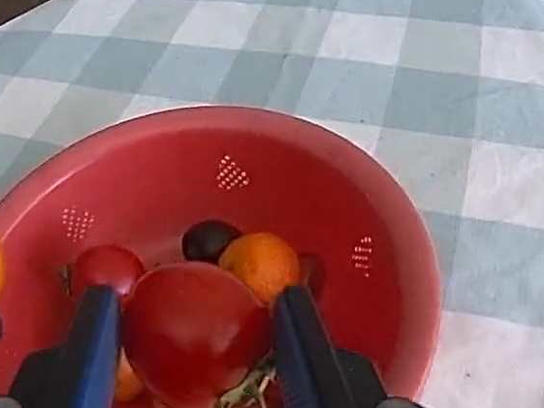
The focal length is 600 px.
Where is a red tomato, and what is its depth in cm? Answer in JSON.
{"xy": [194, 329], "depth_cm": 11.3}
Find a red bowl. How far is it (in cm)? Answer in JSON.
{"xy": [135, 181], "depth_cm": 29.0}
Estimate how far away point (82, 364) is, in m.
0.091
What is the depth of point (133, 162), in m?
0.287
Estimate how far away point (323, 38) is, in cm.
39.0
